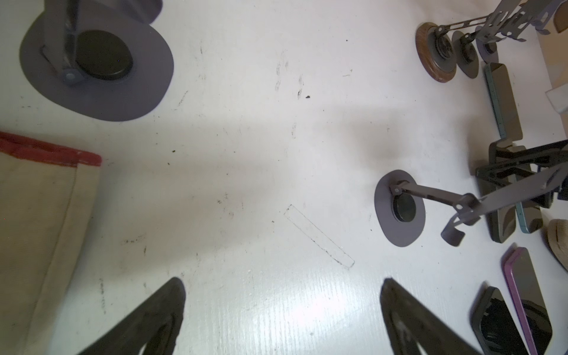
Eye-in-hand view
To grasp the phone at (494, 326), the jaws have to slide right.
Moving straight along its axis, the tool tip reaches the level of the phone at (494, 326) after 0.09 m.
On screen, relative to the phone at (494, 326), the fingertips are higher.
